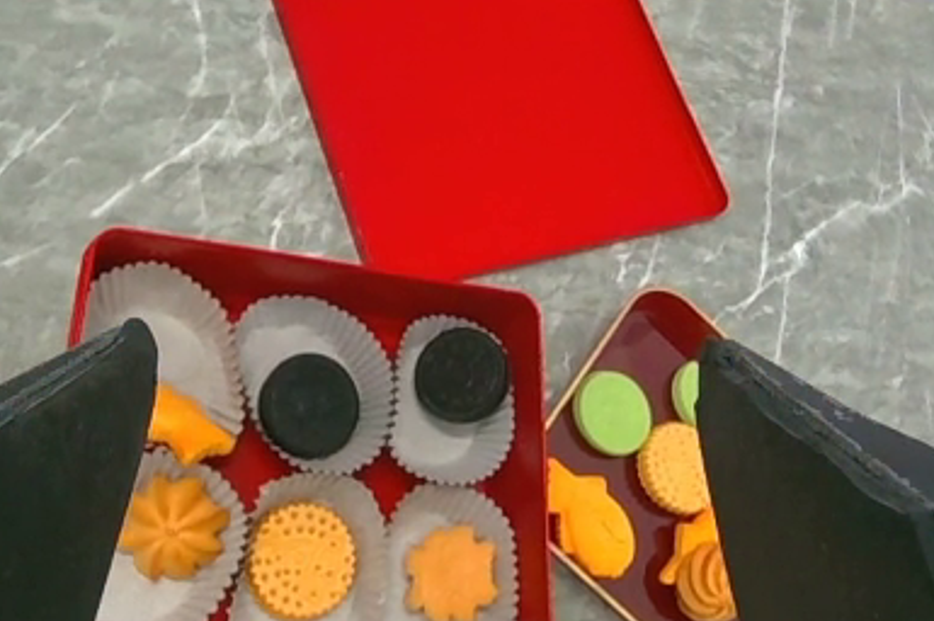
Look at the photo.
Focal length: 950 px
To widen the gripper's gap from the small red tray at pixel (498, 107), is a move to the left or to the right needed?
left
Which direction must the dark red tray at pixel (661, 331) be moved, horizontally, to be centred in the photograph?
left
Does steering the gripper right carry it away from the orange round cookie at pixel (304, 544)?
yes
